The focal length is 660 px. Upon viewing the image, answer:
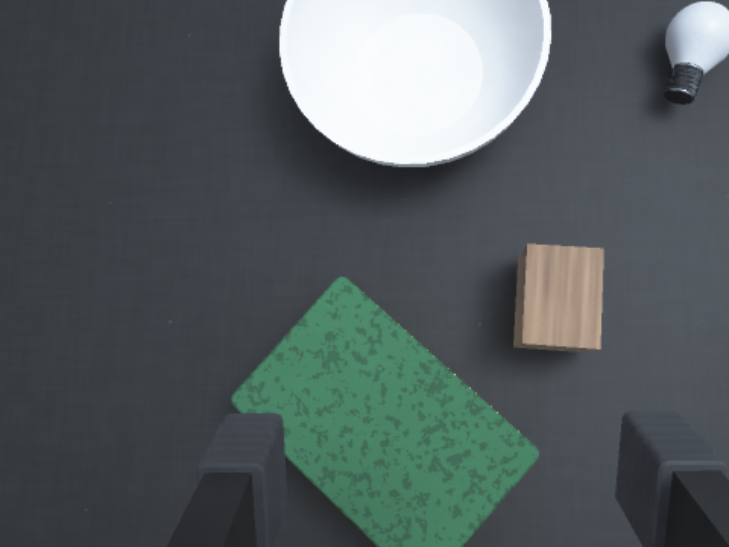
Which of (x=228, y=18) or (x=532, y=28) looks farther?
(x=228, y=18)

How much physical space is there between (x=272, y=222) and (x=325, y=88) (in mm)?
71

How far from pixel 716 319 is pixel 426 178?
151 millimetres

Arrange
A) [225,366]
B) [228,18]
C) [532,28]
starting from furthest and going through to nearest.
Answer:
[228,18]
[225,366]
[532,28]

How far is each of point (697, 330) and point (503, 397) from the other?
94 millimetres

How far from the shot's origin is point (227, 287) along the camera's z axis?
0.33m

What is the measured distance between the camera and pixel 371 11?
330 millimetres

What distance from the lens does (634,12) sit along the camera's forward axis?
0.32 m

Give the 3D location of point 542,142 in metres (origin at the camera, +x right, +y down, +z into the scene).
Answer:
(0.088, -0.064, 0.319)

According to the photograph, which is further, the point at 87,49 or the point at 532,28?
the point at 87,49

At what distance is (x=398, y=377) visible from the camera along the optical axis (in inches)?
11.04

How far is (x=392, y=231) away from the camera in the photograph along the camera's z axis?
0.32 metres

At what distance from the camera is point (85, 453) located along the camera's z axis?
0.33 m

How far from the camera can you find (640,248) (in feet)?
1.00

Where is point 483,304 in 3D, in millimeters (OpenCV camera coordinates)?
(57, 15, 311)

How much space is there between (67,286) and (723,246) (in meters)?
0.32

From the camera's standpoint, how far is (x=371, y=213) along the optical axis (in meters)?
0.33
